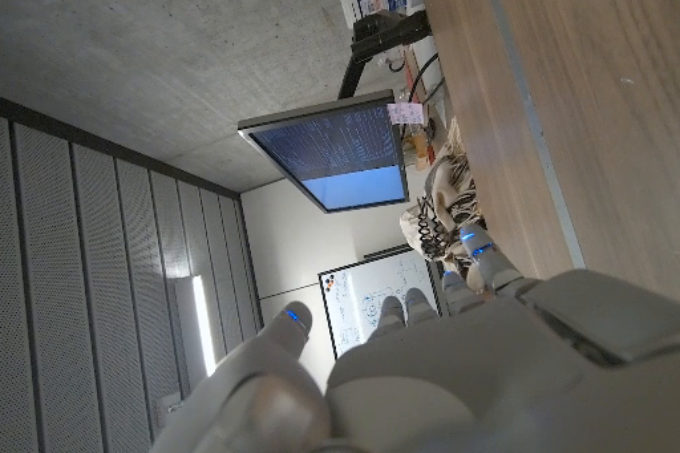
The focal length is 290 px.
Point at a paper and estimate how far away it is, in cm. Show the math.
Position in the image: (405, 112)
Opposite edges: (389, 113), (423, 113)
Apparent size = 423 − 389 = 34 px
Real size ≈ 7.5 cm
Distance from the camera = focal length × real size ÷ apparent size = 290 × 7.5 ÷ 34 = 64.0 cm
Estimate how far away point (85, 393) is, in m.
1.180
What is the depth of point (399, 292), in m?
2.016
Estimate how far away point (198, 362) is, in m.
1.645
